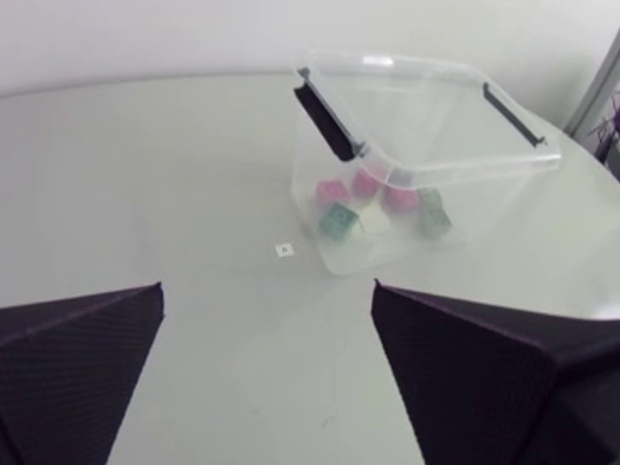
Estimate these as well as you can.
> Looking at this photo, what's the depth of the container at x=451, y=172? Round it.
I'd estimate 28 cm.
> How much deeper does point x=160, y=10 sit in the image than point x=128, y=321? Round it.
Estimated 41 cm.
> In terms of distance to the camera, which is greater: point x=397, y=150 or point x=93, y=319?
I think point x=397, y=150.
